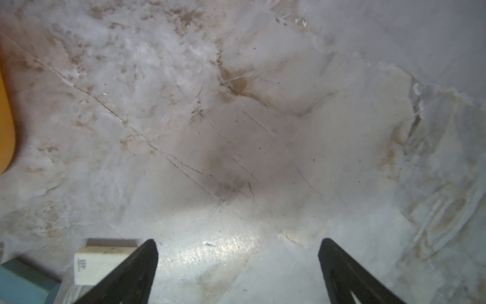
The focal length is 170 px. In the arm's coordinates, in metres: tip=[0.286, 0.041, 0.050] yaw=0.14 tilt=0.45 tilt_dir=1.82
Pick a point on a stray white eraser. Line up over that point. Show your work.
Stray white eraser: at (97, 260)
Spot straight below the gripper: (243, 219)
Error right in the image ~ -0.109 m
Error up in the image ~ -0.028 m
Image right, in the arm's axes = (cos(yaw), sin(yaw)) = (cos(0.14), sin(0.14)) = (0.990, 0.140)
Image up, in the arm's axes = (-sin(yaw), cos(yaw)) = (-0.140, 0.990)
Move = error right * image right + error up * image up = -0.109 * (0.990, 0.140) + (-0.028) * (-0.140, 0.990) = (-0.104, -0.043) m
Target = tip + move = (0.286, 0.041) + (-0.104, -0.043) = (0.182, -0.002) m
Distance to move = sqrt((-0.104)**2 + (-0.043)**2) = 0.113 m
Lined up already (within 0.02 m)? 0.113 >= 0.02, so no
